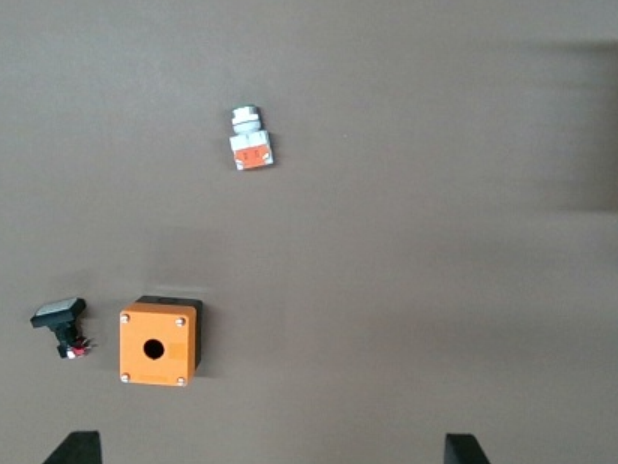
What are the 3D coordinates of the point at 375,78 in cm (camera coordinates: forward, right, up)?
(60.5, 6.9, 15.8)

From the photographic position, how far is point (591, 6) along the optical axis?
58.6cm

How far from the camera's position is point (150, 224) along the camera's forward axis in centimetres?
63.8

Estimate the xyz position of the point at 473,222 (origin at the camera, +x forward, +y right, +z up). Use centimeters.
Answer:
(62.3, 17.6, 0.9)

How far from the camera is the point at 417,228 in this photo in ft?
2.055

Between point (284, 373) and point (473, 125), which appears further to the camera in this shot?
point (284, 373)

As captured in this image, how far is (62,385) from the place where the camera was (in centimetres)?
67.0

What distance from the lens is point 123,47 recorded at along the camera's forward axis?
2.003ft

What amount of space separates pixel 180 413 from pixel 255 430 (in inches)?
3.51

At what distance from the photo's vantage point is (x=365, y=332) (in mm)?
646

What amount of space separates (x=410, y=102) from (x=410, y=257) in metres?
0.164

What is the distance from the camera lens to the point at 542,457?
660 millimetres

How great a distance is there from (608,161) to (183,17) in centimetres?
46.7

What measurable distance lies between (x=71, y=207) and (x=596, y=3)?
58.9cm

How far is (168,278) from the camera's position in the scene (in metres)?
0.646

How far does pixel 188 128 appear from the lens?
0.620m

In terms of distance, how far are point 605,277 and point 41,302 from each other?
627mm

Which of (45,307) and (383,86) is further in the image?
(45,307)

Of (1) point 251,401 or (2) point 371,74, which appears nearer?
(2) point 371,74

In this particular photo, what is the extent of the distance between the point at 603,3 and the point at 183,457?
67.1cm

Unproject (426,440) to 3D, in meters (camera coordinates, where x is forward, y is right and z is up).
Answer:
(0.662, 0.136, -0.240)
